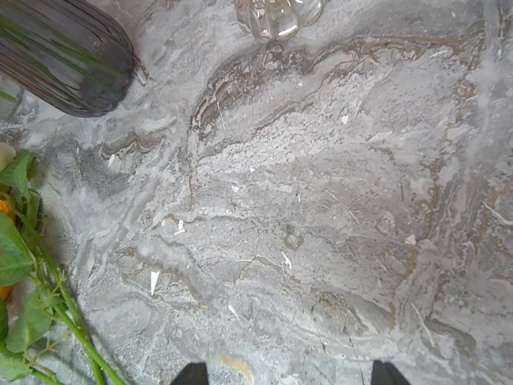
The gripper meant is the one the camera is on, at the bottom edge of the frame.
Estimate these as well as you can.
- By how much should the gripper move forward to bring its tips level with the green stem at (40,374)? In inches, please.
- 4.3 in.
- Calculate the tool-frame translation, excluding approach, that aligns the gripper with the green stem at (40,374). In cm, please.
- Left: 23.0 cm, down: 15.2 cm.
